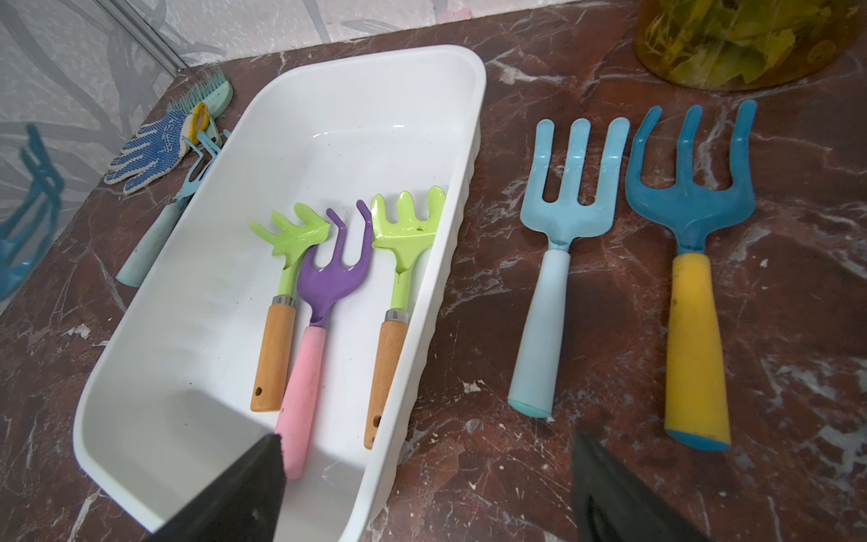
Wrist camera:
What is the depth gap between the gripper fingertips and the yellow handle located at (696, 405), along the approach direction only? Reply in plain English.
Along the gripper's pointing direction, the yellow handle located at (696, 405) lies ahead of the fingertips by 2.0 inches.
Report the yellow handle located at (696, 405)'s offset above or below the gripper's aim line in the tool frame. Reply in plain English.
In the gripper frame, the vertical correction needed to align with the yellow handle located at (696, 405) is 1.5 inches down.
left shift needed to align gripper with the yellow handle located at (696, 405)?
No.
